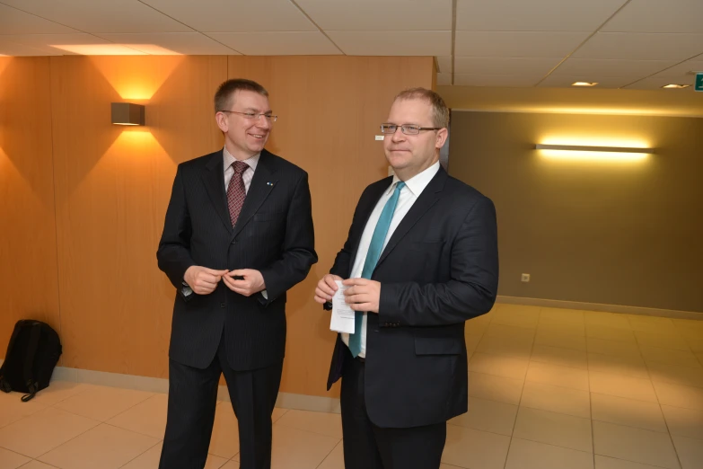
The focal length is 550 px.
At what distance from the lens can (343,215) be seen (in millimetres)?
4031

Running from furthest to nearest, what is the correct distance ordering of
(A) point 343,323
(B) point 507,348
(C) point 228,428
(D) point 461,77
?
(B) point 507,348 → (D) point 461,77 → (C) point 228,428 → (A) point 343,323

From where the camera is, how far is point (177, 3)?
268 centimetres

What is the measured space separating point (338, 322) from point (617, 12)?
6.62 ft

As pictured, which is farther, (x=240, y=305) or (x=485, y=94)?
(x=485, y=94)

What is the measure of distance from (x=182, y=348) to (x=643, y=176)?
23.4 ft

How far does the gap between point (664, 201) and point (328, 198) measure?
571 cm

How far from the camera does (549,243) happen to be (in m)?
7.91

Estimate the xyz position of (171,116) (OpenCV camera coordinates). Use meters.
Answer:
(-1.37, -0.90, 4.16)

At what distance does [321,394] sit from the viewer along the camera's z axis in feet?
13.7

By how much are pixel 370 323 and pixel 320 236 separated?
85.4 inches

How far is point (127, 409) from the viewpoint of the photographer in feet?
13.4

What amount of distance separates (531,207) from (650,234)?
1.64 meters

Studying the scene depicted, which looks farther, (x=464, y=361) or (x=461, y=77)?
(x=461, y=77)

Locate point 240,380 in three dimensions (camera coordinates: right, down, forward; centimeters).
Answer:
(-50, 66, 248)

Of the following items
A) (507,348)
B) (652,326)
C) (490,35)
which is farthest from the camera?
(652,326)

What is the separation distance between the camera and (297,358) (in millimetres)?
4176

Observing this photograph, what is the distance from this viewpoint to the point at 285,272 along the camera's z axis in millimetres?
2477

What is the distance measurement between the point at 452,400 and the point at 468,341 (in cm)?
437

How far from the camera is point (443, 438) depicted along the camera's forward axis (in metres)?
2.05

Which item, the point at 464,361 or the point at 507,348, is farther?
the point at 507,348

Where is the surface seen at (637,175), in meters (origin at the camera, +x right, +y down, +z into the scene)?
(3.97, -0.82, 7.58)

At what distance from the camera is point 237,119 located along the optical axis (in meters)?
2.50
